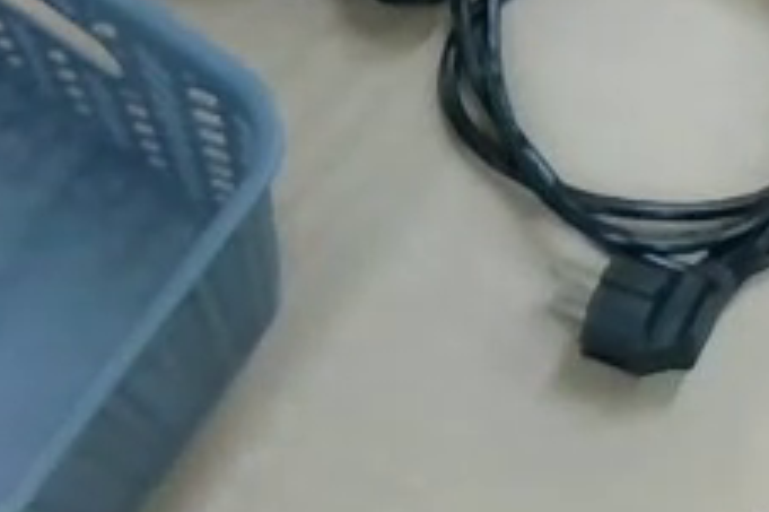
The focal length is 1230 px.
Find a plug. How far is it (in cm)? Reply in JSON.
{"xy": [652, 317], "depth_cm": 37.4}
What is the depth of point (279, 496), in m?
0.39
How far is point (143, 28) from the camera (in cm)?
29.7
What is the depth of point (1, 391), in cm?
39.3
